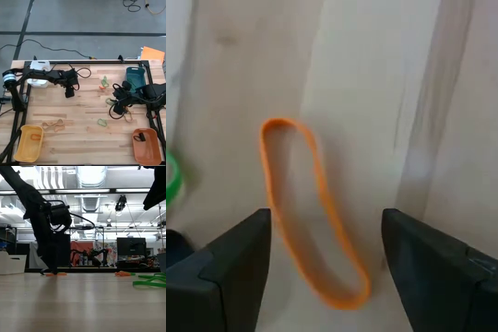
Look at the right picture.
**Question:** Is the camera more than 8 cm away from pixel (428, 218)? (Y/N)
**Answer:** Y

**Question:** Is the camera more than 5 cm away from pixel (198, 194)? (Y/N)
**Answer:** Y

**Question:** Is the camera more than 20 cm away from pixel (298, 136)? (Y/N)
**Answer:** N

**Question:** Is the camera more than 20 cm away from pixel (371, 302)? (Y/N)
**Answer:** N

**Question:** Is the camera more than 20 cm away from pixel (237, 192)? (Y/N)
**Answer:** N

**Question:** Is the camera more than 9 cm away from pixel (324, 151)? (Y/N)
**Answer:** Y

